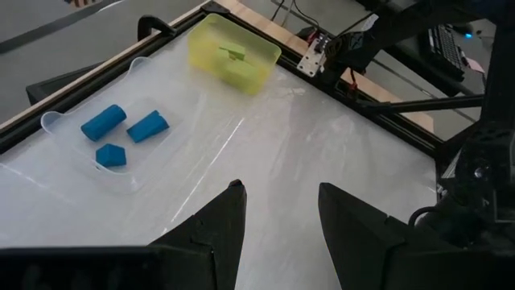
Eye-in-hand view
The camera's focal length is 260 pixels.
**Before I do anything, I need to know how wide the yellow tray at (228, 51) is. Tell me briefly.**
About 18.4 cm across.

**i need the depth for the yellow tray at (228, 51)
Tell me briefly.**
About 59.1 cm.

